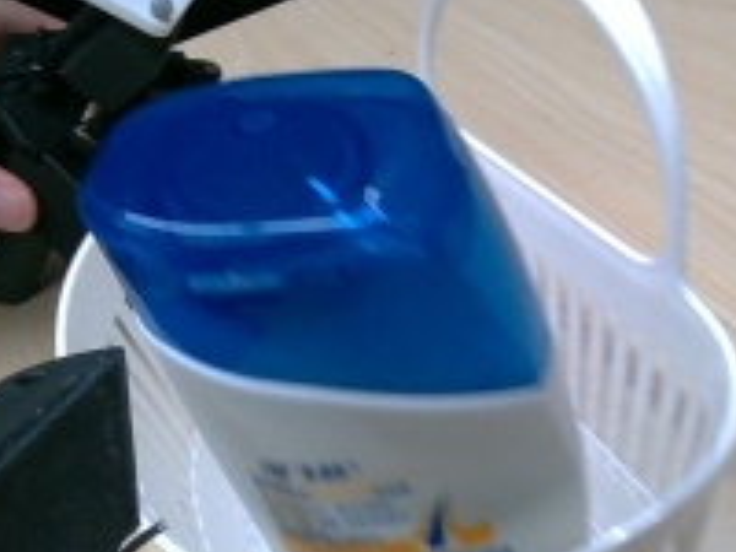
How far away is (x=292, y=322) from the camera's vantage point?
0.105m

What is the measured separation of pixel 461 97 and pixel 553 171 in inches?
3.08

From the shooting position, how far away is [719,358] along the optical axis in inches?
5.58

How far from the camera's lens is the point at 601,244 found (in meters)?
0.170

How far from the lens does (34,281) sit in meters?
0.350

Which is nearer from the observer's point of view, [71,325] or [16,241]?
[71,325]

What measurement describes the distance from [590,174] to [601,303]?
0.591 feet

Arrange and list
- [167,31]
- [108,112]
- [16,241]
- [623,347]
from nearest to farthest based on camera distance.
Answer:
1. [623,347]
2. [167,31]
3. [108,112]
4. [16,241]

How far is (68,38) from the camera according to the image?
0.860 feet

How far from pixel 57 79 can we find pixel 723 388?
0.737 ft

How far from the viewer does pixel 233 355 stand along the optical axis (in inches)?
4.29

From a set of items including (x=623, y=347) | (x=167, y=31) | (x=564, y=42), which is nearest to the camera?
(x=623, y=347)

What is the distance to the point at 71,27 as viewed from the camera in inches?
10.32

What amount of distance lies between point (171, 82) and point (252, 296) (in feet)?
0.782

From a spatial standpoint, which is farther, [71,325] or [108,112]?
[108,112]

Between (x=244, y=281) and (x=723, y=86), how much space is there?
0.343m

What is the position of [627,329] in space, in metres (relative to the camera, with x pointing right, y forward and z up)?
(0.058, 0.173, -0.012)

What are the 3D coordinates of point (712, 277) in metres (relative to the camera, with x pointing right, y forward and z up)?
(0.129, 0.290, -0.001)

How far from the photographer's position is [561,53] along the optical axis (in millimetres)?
421

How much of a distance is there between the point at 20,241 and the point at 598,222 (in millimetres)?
233

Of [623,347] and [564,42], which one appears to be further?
[564,42]

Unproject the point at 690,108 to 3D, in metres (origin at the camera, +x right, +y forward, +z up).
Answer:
(0.152, 0.368, 0.079)

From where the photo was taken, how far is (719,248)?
0.985 ft
